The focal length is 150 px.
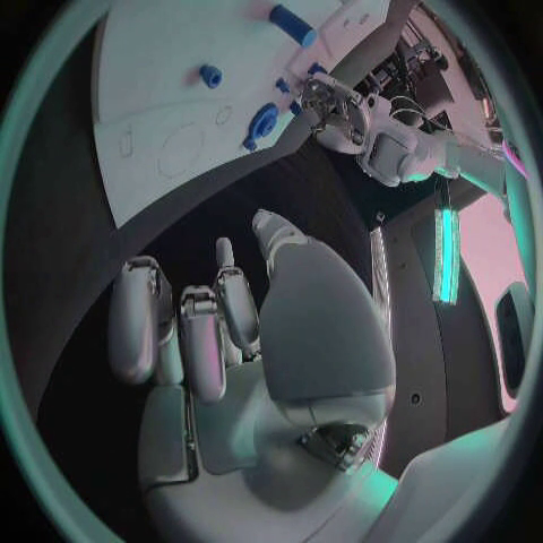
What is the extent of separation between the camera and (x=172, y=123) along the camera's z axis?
10.0cm

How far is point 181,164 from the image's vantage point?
15.7cm

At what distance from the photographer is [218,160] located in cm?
22.4

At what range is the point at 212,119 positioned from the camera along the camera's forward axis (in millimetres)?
138

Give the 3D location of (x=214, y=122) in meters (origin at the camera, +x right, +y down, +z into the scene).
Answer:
(-0.065, -0.145, 0.145)

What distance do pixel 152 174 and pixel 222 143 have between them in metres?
0.11

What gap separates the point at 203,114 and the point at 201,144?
4.1 cm

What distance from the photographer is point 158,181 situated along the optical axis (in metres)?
0.14

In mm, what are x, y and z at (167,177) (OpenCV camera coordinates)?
(-124, -94, 152)

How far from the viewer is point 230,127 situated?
0.18 meters

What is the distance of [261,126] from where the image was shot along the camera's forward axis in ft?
0.71

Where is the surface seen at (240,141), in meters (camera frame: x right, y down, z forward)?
(-0.048, -0.183, 0.231)

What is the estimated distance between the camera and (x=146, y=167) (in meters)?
0.11

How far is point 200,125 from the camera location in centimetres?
13.1

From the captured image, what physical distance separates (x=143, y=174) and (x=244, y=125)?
0.17 metres
